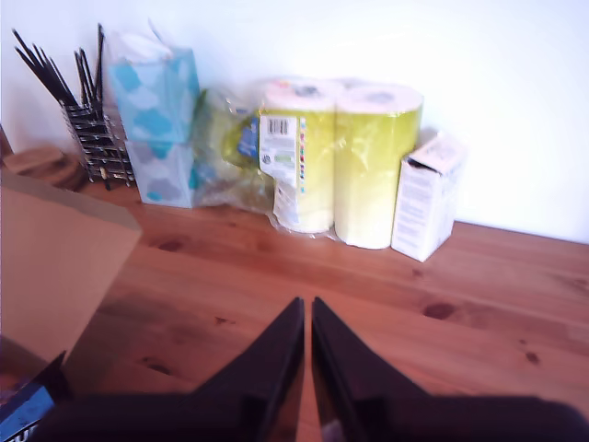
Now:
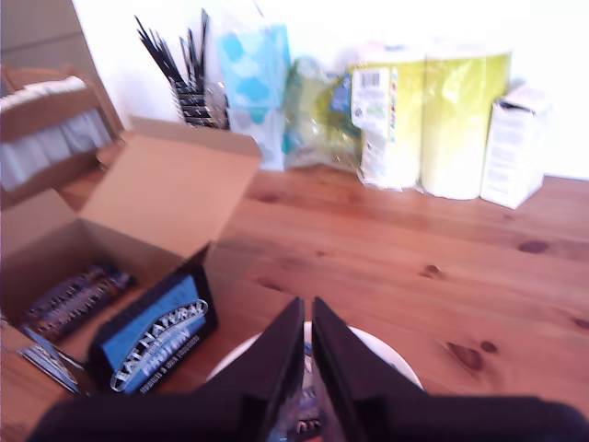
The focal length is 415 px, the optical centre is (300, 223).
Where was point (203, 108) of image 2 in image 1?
[102, 133]
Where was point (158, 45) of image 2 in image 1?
[44, 65]
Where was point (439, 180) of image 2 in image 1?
[351, 231]
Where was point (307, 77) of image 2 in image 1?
[216, 110]
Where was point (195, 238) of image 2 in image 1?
[56, 331]
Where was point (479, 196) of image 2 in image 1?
[390, 246]
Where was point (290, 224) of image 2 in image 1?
[191, 280]
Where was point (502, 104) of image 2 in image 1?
[411, 162]
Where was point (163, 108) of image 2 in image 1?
[58, 127]
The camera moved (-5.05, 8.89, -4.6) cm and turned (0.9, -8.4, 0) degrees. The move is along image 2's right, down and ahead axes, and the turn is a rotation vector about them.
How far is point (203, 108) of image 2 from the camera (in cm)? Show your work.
Match in image 1: (102, 133)
Lens distortion: small
Without the rotation = (102, 133) rotated by (-0.9, 8.4, 0) degrees = (173, 145)
Disparity in y = 145 - 108 = 37 px
Pixels from centre = 145 - 223 = -78 px
Depth = (focal length × move down - pixels from centre × move ahead) / disparity = (415 × 8.89 - (-78) × (-4.6)) / 37 = (3689.35 - 358.8) / 37 = 3330.55 / 37 = 90.0 cm
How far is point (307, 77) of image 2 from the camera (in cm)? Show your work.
Match in image 1: (216, 110)
Lens distortion: small
Without the rotation = (216, 110) rotated by (-0.9, 8.4, 0) degrees = (278, 119)
Disparity in y = 119 - 77 = 42 px
Pixels from centre = 119 - 223 = -104 px
Depth = (focal length × move down - pixels from centre × move ahead) / disparity = (415 × 8.89 - (-104) × (-4.6)) / 42 = (3689.35 - 478.4) / 42 = 3210.95 / 42 = 76.5 cm
